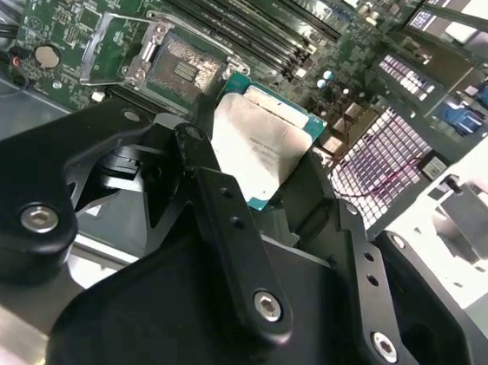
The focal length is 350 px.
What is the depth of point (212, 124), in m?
0.134
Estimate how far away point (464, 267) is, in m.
0.487
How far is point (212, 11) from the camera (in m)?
0.290
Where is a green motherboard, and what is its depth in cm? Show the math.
Position in the image: (154, 27)
Edge pixels: (19, 32), (388, 32)
Apparent span = 388 − 19 = 369 px
True span ≈ 32.6 cm
Depth = focal length × true span / apparent span = 350 × 32.6 / 369 = 30.9 cm
